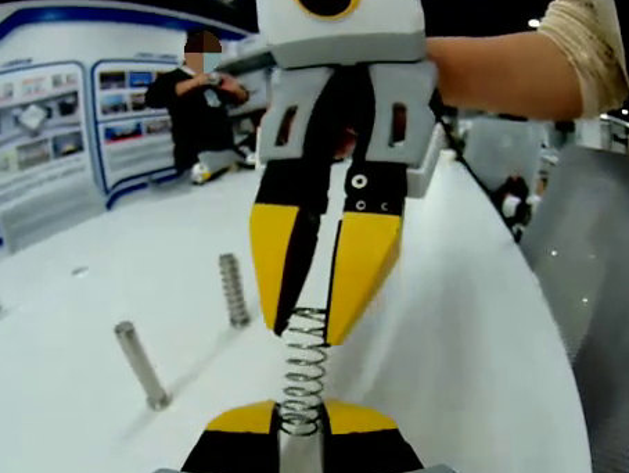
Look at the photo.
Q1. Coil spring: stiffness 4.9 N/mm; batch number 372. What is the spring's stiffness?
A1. 4.9 N/mm

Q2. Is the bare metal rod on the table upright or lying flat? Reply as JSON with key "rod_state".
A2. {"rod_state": "upright"}

Q3. If I drew a straight line from the spot at (140,365) to the spot at (261,40), how long would it be? Report lengths in cm.
A3. 284.2

Q4. is the spot at (255,67) closer than 100cm to the camera
A4. No

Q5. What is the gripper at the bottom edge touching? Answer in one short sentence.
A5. It is touching the lower end of a metal coil spring.

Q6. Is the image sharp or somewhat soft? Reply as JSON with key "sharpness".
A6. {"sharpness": "somewhat soft"}

